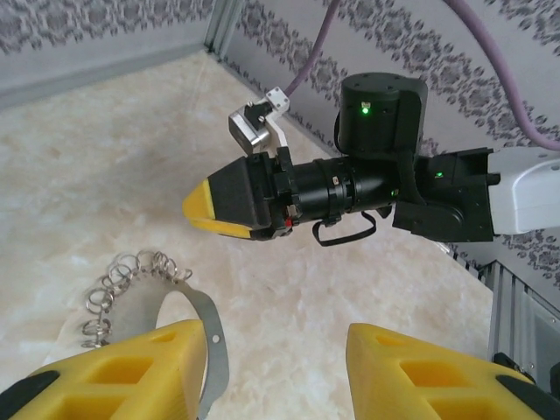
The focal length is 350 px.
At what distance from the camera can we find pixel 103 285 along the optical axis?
1.125 ft

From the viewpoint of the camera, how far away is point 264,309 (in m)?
0.403

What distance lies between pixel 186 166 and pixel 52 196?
0.552 ft

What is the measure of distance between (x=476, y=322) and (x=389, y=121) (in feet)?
1.421

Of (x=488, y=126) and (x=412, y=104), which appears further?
(x=488, y=126)

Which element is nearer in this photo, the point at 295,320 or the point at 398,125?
the point at 398,125

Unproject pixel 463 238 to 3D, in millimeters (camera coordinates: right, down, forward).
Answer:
(159, 21, 287)

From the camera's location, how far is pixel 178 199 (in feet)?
1.450

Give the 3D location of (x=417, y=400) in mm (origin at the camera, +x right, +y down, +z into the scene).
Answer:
(24, 31, 57)

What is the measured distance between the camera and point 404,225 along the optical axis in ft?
0.989

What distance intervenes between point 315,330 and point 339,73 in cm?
47.4

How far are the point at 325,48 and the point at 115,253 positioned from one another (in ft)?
1.697

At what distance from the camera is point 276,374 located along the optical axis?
36.4 centimetres

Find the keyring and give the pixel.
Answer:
[123,276]

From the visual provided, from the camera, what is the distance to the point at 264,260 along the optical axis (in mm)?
444

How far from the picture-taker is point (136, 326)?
1.095 ft

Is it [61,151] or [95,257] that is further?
[61,151]

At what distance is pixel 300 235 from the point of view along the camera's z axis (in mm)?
494
